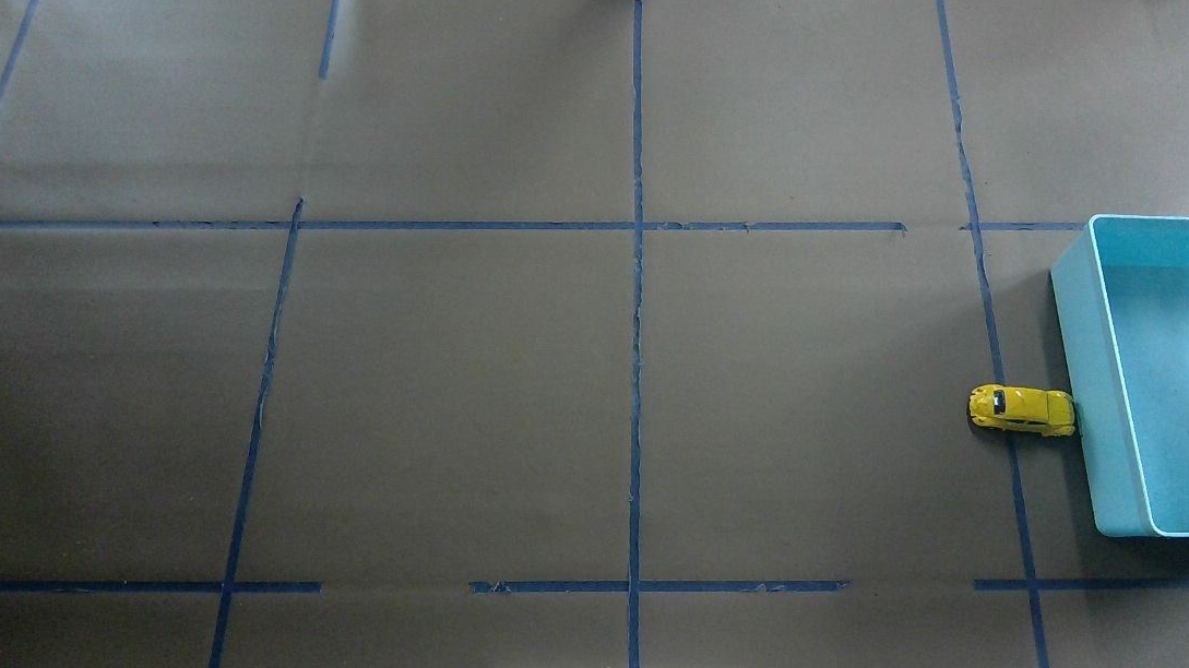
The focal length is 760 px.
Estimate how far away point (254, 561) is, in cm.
76.1
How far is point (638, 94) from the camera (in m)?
0.967
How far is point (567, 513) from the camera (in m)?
0.784
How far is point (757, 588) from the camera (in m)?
0.758
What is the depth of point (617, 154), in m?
0.933
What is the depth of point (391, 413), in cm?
81.8
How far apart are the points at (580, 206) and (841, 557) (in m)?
0.482
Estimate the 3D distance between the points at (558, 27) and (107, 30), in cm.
58.2
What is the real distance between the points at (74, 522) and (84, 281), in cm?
27.2
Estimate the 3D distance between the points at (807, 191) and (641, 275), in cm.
22.8
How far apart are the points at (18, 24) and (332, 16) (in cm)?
40.3
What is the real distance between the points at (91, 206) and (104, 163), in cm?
6.4
